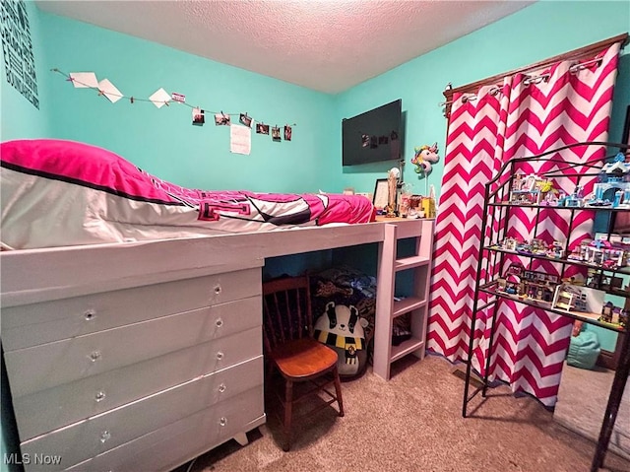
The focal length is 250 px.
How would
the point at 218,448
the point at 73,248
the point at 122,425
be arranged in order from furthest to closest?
the point at 218,448, the point at 122,425, the point at 73,248

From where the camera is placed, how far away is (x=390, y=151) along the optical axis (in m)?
2.43

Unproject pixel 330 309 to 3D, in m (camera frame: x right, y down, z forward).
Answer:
(0.12, 0.59, 2.02)

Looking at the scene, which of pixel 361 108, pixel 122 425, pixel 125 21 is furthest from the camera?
pixel 361 108

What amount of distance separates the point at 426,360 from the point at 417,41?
8.53 ft

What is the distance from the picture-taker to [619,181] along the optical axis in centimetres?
111

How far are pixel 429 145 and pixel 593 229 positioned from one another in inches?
48.4

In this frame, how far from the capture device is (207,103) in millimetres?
2354

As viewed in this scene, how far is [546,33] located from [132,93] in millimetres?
2953

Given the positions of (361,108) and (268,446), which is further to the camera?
(361,108)

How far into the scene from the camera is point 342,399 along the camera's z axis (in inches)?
63.3

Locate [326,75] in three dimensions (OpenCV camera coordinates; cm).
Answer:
(12, -165, 260)

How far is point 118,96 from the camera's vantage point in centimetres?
200

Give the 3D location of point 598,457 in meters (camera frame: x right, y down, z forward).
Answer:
(1.32, 1.04, 1.18)

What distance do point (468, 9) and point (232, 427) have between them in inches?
114

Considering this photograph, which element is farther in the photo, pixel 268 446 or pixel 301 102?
pixel 301 102

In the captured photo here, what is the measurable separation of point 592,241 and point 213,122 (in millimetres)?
2825

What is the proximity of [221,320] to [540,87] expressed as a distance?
229 centimetres

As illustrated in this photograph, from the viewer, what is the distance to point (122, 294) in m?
1.01

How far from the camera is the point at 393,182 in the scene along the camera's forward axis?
239cm

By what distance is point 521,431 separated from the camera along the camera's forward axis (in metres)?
1.47

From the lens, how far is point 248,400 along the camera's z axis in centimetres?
138

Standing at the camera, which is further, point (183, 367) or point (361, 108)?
point (361, 108)
